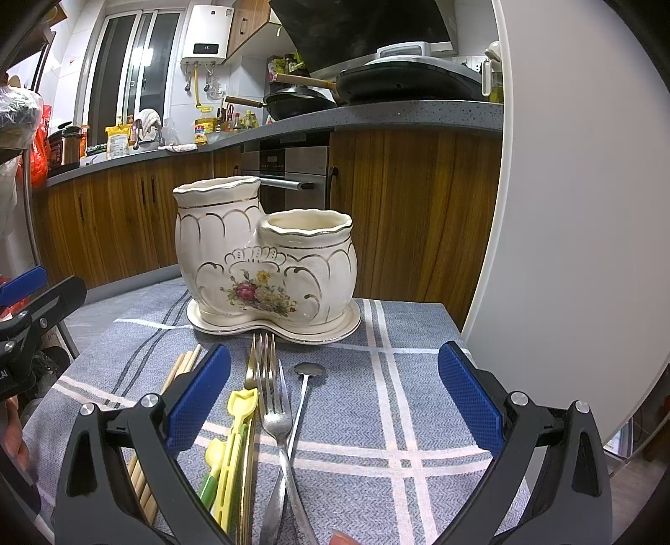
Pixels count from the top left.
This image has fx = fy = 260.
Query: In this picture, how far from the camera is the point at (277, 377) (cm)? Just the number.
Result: 21.0
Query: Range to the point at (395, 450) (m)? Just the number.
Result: 0.147
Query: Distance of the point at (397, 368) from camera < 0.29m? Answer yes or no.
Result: Yes.
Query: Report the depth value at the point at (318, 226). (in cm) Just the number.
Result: 25.1
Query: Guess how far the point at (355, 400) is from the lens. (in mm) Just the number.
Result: 191
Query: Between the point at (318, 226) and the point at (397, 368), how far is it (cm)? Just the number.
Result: 15.7
